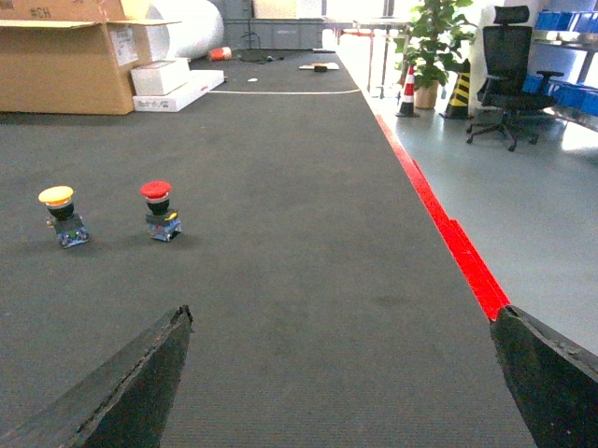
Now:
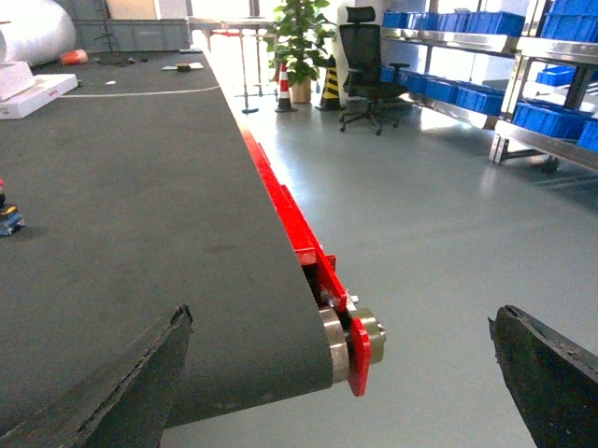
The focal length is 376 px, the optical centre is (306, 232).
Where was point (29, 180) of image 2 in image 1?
[183, 179]
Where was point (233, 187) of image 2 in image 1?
[392, 214]
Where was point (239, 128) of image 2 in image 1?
[388, 139]
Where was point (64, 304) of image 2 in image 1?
[221, 344]
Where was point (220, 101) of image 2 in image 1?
[362, 106]
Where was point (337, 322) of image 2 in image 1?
out of view
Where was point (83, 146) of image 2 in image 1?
[231, 145]
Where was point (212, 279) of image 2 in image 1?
[388, 344]
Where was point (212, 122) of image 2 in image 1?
[357, 130]
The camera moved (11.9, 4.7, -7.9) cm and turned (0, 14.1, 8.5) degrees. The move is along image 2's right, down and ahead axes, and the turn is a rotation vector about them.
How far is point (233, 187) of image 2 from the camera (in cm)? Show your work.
In image 1: (392, 214)
Lens distortion: small
Corrected for the turn = (392, 214) rotated by (0, -14.1, -8.5) degrees = (295, 209)
Shift in x = 295 - 233 = 62 px
Pixels from centre = 295 - 306 = -11 px
Depth = (focal length * move right - pixels from centre * move ahead) / shift = (376 * 11.9 - (-11) * (-7.9)) / 62 = (4474.4 - 86.9) / 62 = 4387.5 / 62 = 70.8 cm
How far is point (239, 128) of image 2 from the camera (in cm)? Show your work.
In image 1: (388, 139)
Lens distortion: small
Corrected for the turn = (388, 139) rotated by (0, -14.1, -8.5) degrees = (280, 137)
Shift in x = 280 - 239 = 41 px
Pixels from centre = 280 - 306 = -26 px
Depth = (focal length * move right - pixels from centre * move ahead) / shift = (376 * 11.9 - (-26) * (-7.9)) / 41 = (4474.4 - 205.4) / 41 = 4269 / 41 = 104.1 cm
